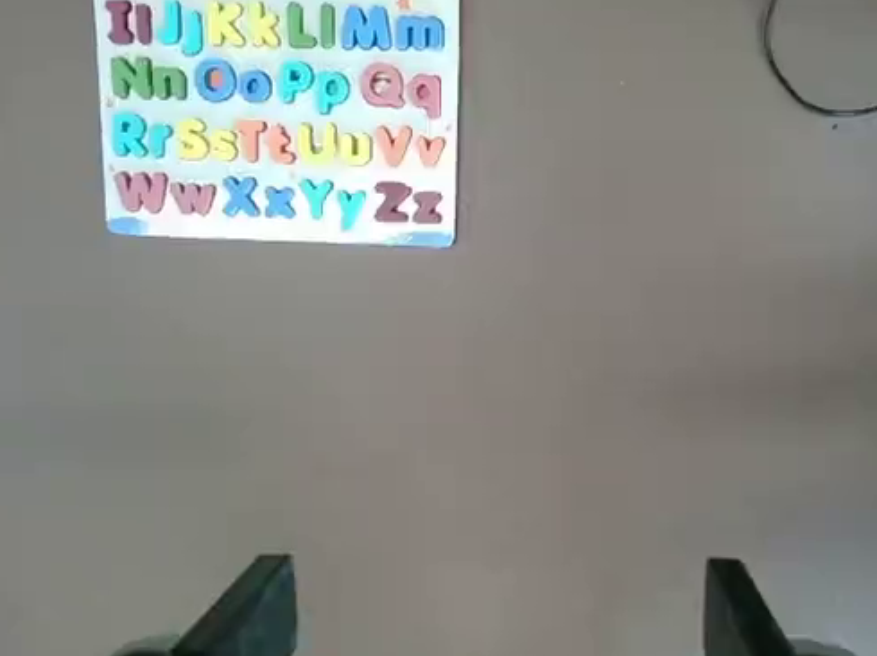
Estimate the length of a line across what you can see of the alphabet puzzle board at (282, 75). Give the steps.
Real size ≈ 29.9 cm
Opposite edges: (99, 75), (458, 75)
Apparent size = 458 − 99 = 359 px
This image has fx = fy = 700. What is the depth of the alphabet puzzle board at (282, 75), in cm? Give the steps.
Distance from the camera = focal length × real size / apparent size = 700 × 29.9 / 359 = 58.3 cm
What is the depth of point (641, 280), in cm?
57.7
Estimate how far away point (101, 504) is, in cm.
63.8
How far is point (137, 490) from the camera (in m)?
0.633
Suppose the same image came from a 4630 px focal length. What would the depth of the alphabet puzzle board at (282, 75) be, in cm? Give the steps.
Distance from the camera = focal length × real size / apparent size = 4630 × 29.9 / 359 = 385.6 cm
